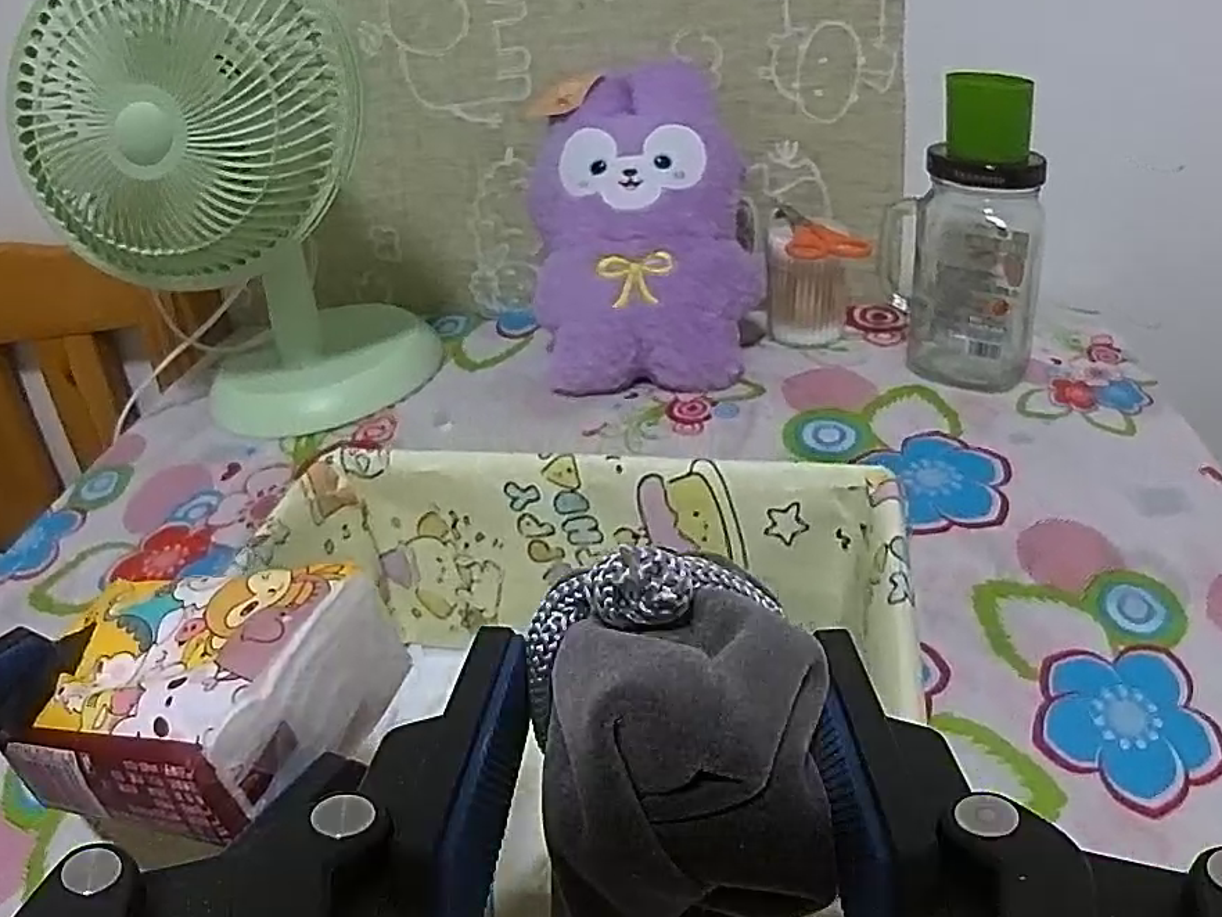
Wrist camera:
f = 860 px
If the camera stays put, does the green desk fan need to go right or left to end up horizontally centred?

right

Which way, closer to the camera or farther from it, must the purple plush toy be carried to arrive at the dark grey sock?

closer

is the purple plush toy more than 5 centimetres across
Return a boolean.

true

